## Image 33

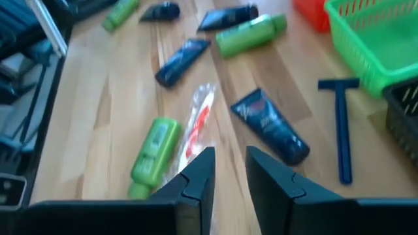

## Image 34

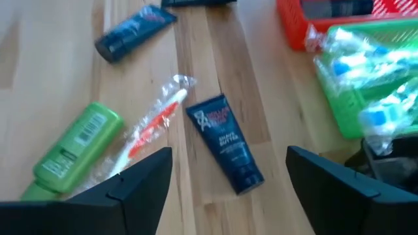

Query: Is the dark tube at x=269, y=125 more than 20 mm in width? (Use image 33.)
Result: Yep.
